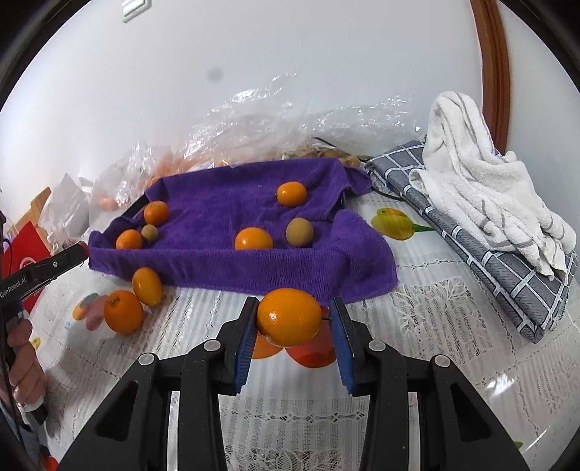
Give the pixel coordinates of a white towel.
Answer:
[485,192]

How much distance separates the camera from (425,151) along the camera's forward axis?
274 millimetres

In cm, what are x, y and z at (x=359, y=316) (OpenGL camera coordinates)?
(4.8, -5.2, -15.6)

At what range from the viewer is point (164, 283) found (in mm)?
200

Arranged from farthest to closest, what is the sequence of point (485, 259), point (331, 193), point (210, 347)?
point (331, 193) > point (485, 259) > point (210, 347)

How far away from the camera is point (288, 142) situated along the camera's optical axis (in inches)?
12.53

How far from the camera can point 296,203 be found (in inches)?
10.44

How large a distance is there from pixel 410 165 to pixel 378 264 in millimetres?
190

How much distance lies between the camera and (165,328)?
0.532ft

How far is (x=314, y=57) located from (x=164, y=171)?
36.4cm

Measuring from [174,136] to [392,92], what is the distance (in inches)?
18.64

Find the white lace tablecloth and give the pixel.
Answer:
(427, 326)

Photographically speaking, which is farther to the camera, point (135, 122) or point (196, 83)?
point (135, 122)

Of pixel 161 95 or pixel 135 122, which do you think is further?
pixel 135 122

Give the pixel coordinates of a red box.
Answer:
[29,246]

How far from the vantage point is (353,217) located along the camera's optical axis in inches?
7.39

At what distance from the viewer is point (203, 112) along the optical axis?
1.240 feet

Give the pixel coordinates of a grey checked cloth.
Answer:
(507, 268)

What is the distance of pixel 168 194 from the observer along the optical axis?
0.352 metres

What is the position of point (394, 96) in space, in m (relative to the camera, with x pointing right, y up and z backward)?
(0.201, 0.302, -0.340)

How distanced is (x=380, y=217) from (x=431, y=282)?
104 mm
